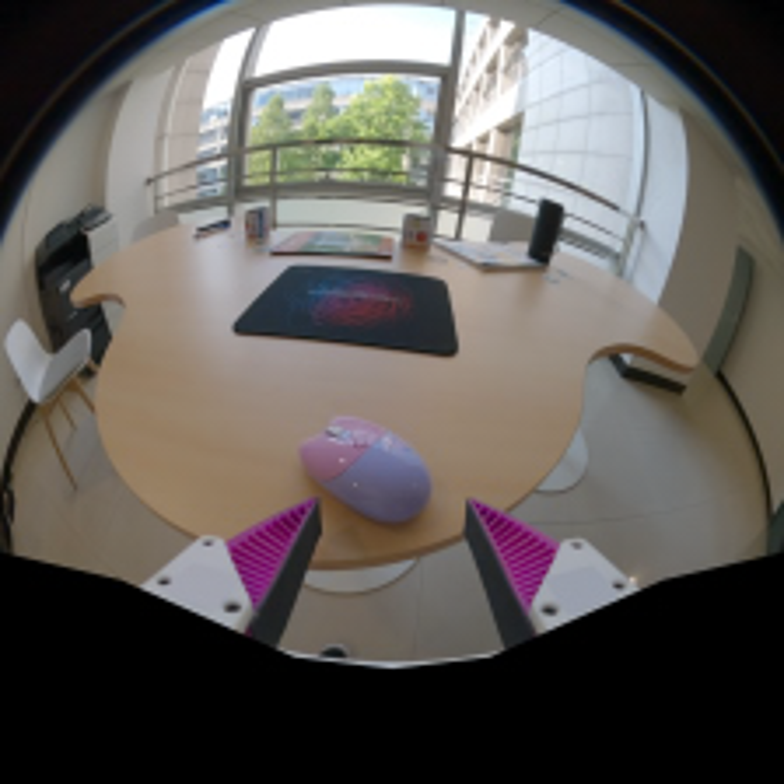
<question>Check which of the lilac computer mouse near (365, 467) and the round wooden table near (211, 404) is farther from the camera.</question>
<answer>the round wooden table</answer>
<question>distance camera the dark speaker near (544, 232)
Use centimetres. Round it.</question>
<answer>74 centimetres</answer>
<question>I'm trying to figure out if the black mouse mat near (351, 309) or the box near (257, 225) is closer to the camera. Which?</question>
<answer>the black mouse mat</answer>
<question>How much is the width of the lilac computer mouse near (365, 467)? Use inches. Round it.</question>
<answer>2 inches</answer>
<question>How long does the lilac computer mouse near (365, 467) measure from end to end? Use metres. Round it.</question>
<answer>0.10 metres</answer>
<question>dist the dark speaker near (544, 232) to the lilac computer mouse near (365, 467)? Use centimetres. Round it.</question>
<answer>89 centimetres</answer>
